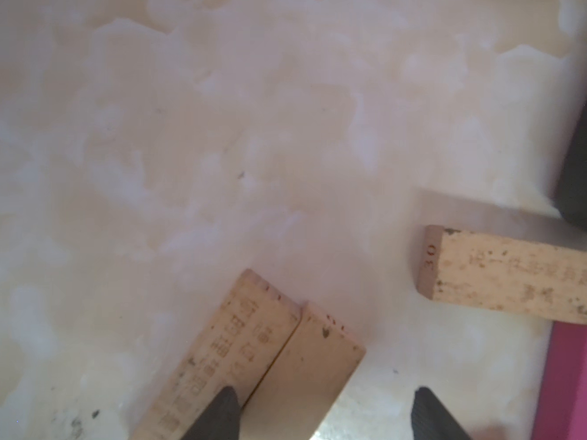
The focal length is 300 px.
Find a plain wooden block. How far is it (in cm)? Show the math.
Pixel: (304, 382)
Opposite edges: (254, 392), (316, 429)
Apparent size = sqrt((316 - 254)**2 + (429 - 392)**2) = 72 px
Physical size ~ 2.5 cm
Distance = focal length * physical size / apparent size = 300 * 2.5 / 72 = 10.4 cm
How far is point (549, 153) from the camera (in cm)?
11.7
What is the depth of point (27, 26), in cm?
10.3
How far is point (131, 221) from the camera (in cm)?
10.8
